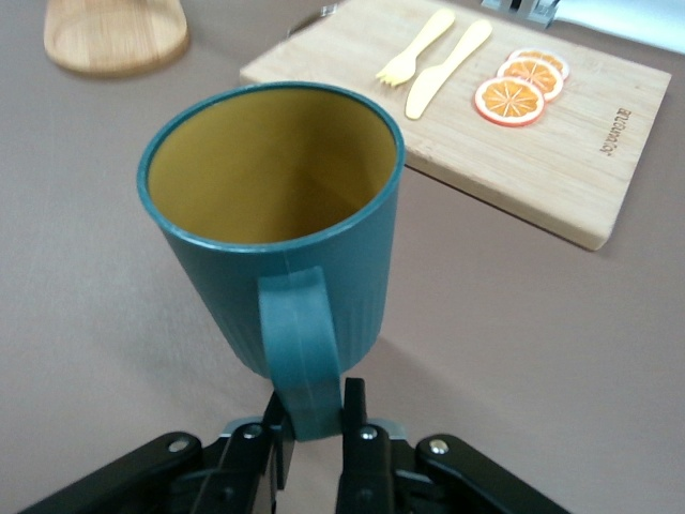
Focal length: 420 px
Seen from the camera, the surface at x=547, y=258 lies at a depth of 11.1 inches.
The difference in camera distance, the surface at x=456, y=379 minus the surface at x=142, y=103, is -5.3 inches.
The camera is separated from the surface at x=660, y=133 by 14.2 inches.
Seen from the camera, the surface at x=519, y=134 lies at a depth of 13.1 inches.
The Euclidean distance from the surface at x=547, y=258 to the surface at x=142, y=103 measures 14.1 inches.
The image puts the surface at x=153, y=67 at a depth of 15.6 inches.
